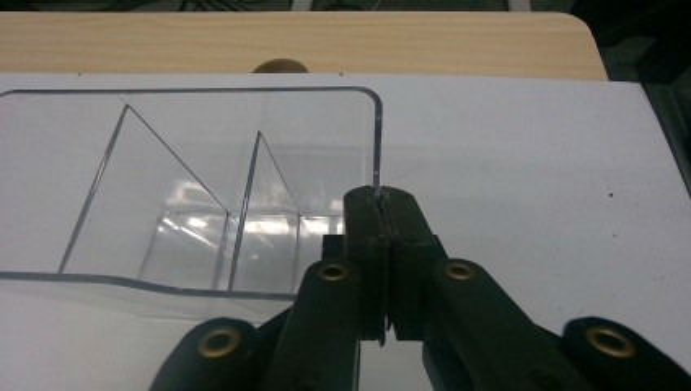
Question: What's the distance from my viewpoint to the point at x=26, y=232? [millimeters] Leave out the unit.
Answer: 212

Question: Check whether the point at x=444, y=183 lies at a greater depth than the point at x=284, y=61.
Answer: no

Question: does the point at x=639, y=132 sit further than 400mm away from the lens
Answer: no

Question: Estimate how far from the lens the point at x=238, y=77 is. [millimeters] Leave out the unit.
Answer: 258

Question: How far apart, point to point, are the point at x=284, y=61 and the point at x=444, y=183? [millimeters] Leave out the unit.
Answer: 169

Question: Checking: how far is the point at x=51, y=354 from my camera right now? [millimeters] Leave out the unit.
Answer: 179

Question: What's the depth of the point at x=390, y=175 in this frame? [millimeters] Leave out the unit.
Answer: 212

